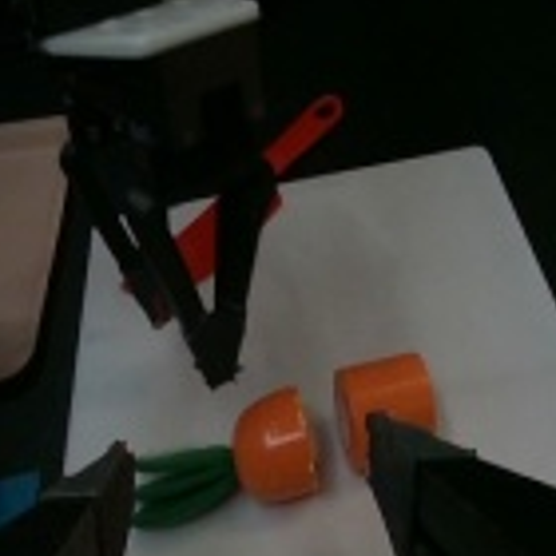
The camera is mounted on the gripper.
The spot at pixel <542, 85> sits 477 mm from the camera.
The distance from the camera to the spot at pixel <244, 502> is 294 mm.
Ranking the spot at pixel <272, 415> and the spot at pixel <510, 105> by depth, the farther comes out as the spot at pixel <510, 105>.
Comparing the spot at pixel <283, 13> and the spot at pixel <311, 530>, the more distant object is the spot at pixel <283, 13>.
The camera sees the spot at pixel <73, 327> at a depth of 377 mm.
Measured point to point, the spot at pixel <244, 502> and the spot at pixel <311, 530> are 34 mm apart.
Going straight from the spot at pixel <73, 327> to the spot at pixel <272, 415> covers 161 mm.
